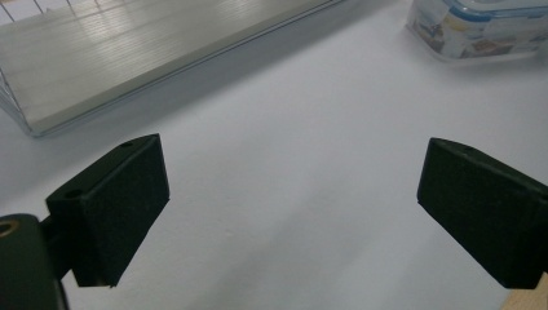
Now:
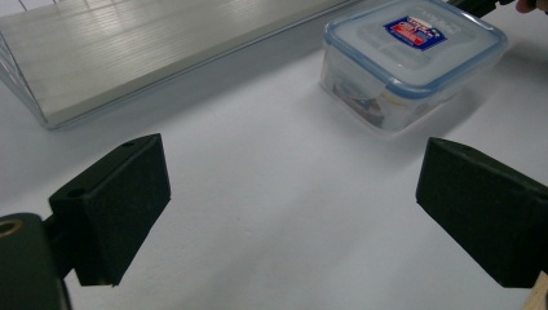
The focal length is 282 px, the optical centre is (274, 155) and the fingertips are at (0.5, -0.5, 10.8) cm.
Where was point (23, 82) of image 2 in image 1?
[9, 91]
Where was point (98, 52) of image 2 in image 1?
[84, 59]
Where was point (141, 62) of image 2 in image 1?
[127, 67]
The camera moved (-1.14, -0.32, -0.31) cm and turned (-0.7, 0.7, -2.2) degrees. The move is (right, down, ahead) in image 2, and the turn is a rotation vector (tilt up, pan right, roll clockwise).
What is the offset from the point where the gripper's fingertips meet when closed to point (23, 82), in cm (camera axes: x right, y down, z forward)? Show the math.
Same point in image 1: (9, 91)
Lens distortion: small
Corrected for the turn = (9, 91) rotated by (0.7, -0.7, 2.2) degrees = (4, 76)
Shift in x = 4 - 23 = -19 px
Pixels from centre = 4 - 274 = -270 px
Depth = (focal length · move right - pixels from centre · move ahead) / shift = (282 · (-1.14) - (-270) · (-0.31)) / (-19) = (-321.48 - 83.7) / (-19) = -405.18 / (-19) = 21.3 cm
Right of the camera ≈ -19.1 cm
Down from the camera ≈ -5.6 cm
From the fingertips = (right, down, depth) - fingertips = (-19.1, -5.6, 21.3) - (0.5, -0.5, 10.8) = (-19.6, -5.1, 10.5) cm
Between the fingers? no
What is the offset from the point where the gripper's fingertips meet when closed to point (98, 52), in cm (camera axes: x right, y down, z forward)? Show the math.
Same point in image 1: (84, 59)
Lens distortion: small
Corrected for the turn = (84, 59) rotated by (0.7, -0.7, 2.2) degrees = (82, 47)
Shift in x = 82 - 98 = -16 px
Pixels from centre = 82 - 274 = -192 px
Depth = (focal length · move right - pixels from centre · move ahead) / shift = (282 · (-1.14) - (-192) · (-0.31)) / (-16) = (-321.48 - 59.52) / (-16) = -381 / (-16) = 23.8 cm
Right of the camera ≈ -15.0 cm
Down from the camera ≈ -8.8 cm
From the fingertips = (right, down, depth) - fingertips = (-15.0, -8.8, 23.8) - (0.5, -0.5, 10.8) = (-15.5, -8.3, 13.0) cm
Between the fingers? no
